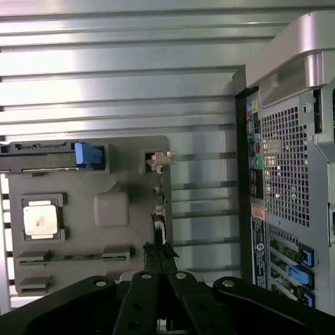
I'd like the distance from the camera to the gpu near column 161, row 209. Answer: 0.304 m.
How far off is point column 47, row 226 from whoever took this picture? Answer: 0.343 m.
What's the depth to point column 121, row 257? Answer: 0.343 m.
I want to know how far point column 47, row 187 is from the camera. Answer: 0.356 m.
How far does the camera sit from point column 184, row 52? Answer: 0.380 m.
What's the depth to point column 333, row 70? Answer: 0.227 m.
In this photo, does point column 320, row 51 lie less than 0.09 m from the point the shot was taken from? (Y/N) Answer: N.
